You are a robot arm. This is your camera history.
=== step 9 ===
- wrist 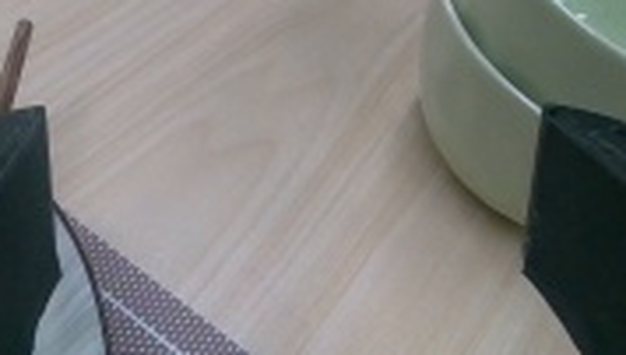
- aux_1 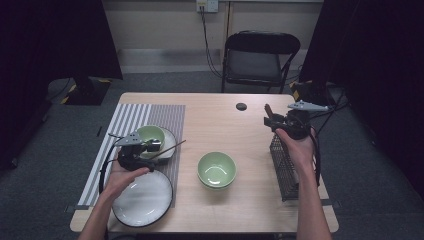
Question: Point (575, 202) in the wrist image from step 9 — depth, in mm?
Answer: 94

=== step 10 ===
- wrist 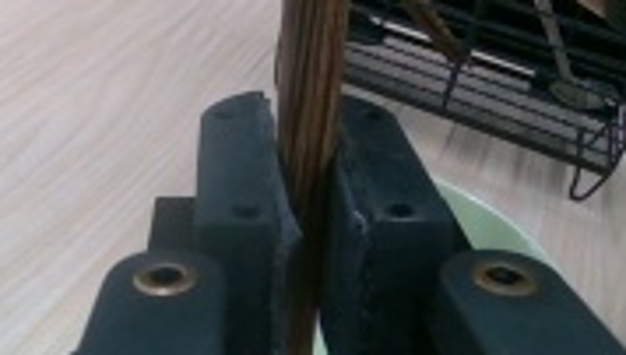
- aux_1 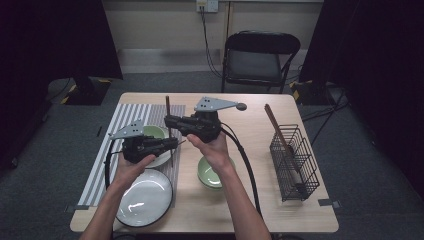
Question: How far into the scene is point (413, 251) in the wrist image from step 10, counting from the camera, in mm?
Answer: 79

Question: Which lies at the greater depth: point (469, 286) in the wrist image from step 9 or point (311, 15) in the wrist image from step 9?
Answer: point (311, 15) in the wrist image from step 9

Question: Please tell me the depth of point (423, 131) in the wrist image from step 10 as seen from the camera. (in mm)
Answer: 489

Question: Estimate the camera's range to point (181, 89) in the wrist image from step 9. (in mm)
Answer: 258

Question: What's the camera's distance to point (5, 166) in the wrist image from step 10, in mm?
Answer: 374

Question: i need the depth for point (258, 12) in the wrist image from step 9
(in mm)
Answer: 295

